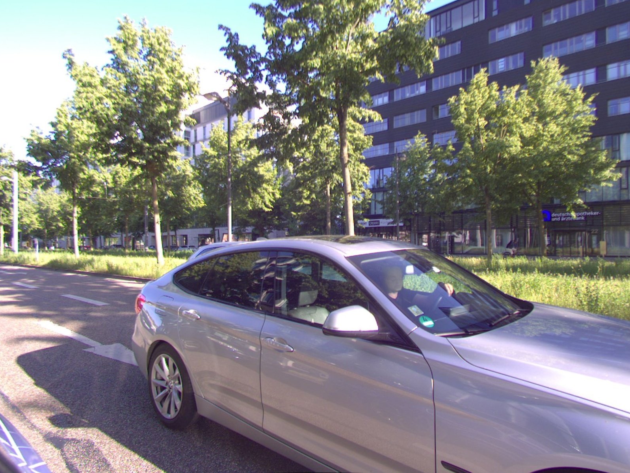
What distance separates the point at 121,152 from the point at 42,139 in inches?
381

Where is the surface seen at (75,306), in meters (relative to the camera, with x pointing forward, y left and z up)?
(9.47, 5.75, -1.63)

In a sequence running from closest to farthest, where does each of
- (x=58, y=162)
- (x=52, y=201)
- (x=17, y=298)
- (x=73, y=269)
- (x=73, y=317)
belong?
(x=73, y=317), (x=17, y=298), (x=73, y=269), (x=58, y=162), (x=52, y=201)

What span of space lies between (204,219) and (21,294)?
42.9 meters

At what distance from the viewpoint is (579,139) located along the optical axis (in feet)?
81.0

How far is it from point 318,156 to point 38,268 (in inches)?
728

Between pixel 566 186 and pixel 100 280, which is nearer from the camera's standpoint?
pixel 100 280

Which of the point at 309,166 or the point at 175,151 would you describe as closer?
the point at 175,151

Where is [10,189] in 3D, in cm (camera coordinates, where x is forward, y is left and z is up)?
(3514, 2713, 409)

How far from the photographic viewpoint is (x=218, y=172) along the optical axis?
2964 centimetres

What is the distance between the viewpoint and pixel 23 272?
72.2 ft

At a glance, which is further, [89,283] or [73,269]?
[73,269]

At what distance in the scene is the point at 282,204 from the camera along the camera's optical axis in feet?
148

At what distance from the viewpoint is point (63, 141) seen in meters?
22.2

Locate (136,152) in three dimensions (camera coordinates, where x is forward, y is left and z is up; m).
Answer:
(16.71, 7.60, 3.48)

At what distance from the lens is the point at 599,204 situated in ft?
118

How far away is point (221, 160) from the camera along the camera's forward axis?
2940 centimetres

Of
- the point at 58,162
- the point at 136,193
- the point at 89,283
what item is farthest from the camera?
the point at 136,193

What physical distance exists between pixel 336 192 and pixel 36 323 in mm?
21551

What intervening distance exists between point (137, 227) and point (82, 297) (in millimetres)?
57563

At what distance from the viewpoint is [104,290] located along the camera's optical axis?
1269 cm

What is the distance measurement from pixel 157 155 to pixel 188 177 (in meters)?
16.9

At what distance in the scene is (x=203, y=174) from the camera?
105 ft
